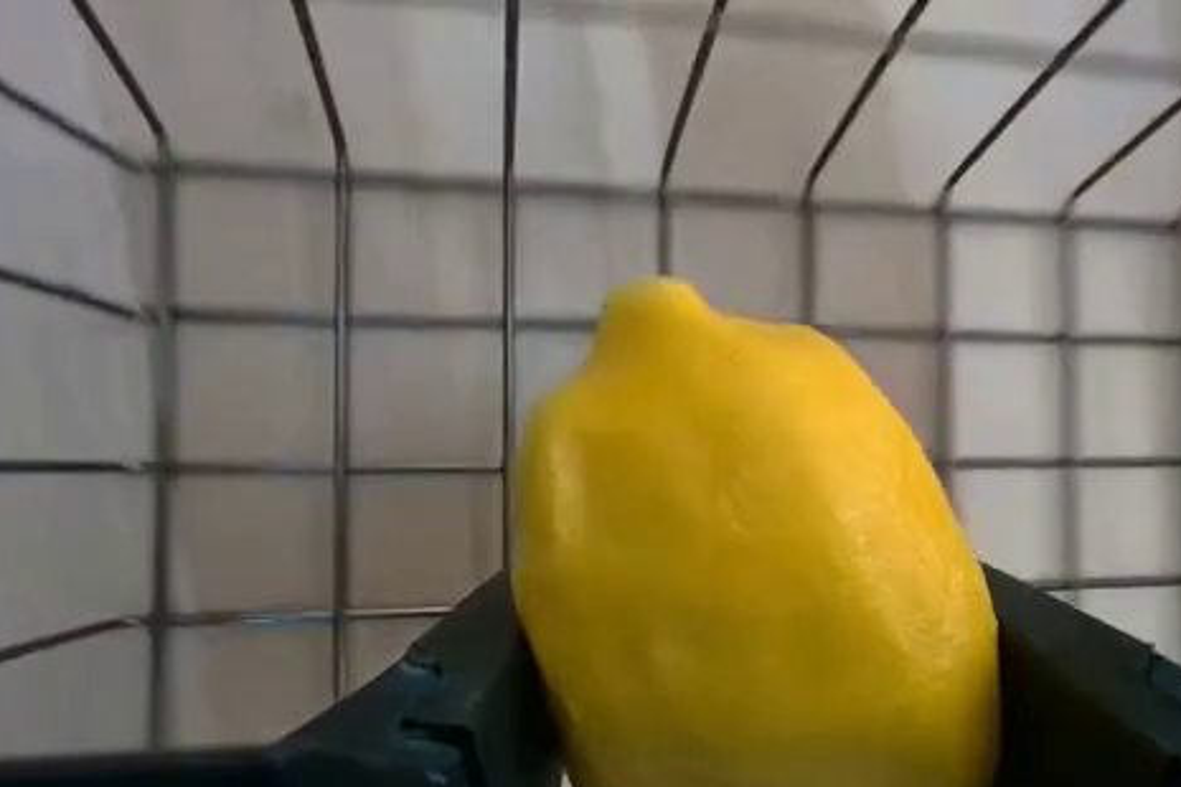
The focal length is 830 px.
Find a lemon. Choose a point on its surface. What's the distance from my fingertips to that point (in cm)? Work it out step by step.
Where the fingertips would meet: pixel (745, 598), depth ≈ 10.9 cm
Lemon: pixel (755, 597), depth ≈ 7.4 cm
Ahead = object depth - fingertip depth = 7.4 - 10.9 = -3.5 cm
Right of the fingertips ≈ -0.2 cm
Down from the fingertips ≈ -0.6 cm
Total distance = √(ahead² + right² + down²) = √((-3.5)² + (-0.2)² + (-0.6)²) = 3.6 cm
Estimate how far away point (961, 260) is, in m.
0.150
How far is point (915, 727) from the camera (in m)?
0.074
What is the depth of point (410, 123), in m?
0.133
